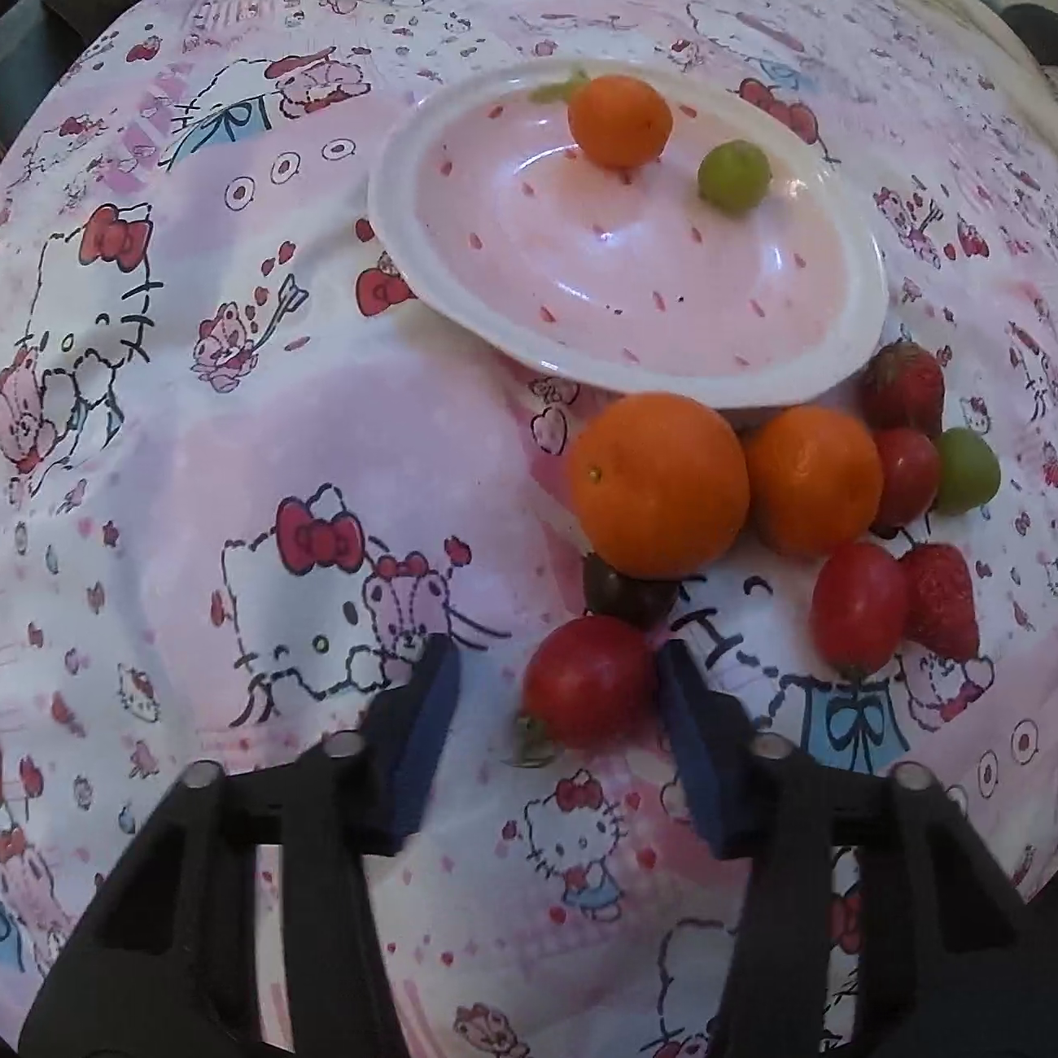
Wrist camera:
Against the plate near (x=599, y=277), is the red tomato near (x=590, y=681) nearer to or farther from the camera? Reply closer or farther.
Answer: Closer.
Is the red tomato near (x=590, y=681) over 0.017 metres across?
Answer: Yes.
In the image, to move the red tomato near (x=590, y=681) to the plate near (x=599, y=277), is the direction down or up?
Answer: Up.
